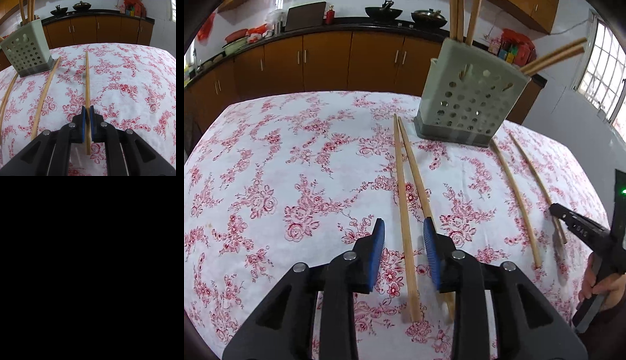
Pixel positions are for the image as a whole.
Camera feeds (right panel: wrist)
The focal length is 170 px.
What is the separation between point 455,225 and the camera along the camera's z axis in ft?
0.524

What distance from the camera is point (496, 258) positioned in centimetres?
14.2

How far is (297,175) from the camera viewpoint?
156mm

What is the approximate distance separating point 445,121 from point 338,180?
0.157 metres

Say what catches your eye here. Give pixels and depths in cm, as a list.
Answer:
- grey perforated holder (469,108): 20.2 cm
- tabletop (267,166): 15.3 cm

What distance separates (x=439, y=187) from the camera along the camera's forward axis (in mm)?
187

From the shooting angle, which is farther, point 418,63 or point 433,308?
point 418,63

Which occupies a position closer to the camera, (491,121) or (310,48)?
(491,121)

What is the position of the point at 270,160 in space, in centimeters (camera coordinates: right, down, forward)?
(-16.3, -2.3, 15.9)

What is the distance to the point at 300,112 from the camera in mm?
222

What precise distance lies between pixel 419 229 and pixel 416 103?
0.806 feet

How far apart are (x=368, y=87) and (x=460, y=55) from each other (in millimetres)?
1275

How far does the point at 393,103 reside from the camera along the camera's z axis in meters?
0.284

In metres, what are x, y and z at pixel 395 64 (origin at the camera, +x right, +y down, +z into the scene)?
(-0.073, -0.866, 1.080)

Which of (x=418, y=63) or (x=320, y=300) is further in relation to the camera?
(x=418, y=63)

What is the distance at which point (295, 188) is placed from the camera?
14.6cm

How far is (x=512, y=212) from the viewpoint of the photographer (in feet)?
0.605

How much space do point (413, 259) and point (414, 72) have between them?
1.362m
